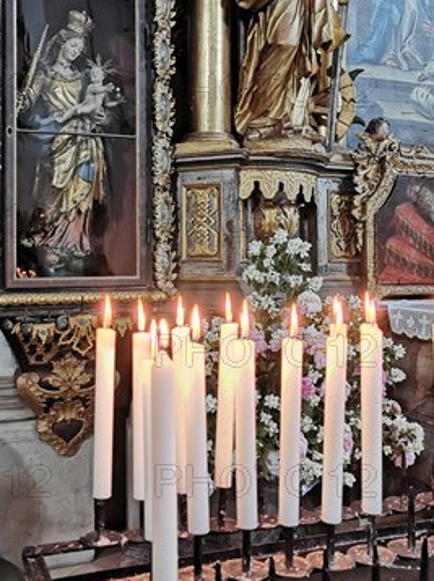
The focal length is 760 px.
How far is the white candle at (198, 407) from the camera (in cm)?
120.5
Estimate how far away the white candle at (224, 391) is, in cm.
143.0
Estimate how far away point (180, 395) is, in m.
1.31
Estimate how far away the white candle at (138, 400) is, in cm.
139.9
